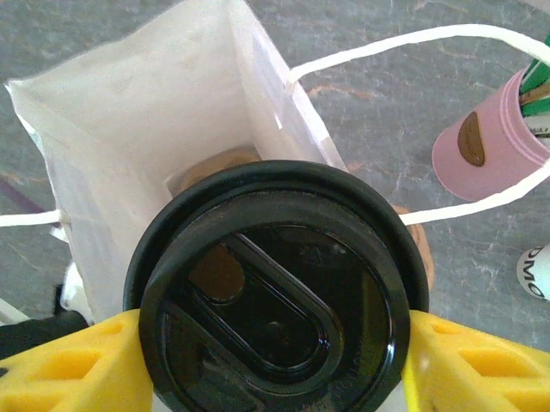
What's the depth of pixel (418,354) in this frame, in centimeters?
8.1 centimeters
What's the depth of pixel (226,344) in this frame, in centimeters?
8.7 centimeters
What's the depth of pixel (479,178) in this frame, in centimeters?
35.6 centimeters
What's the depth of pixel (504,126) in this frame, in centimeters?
29.4 centimeters
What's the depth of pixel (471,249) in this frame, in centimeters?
41.0 centimeters
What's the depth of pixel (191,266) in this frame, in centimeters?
8.4 centimeters
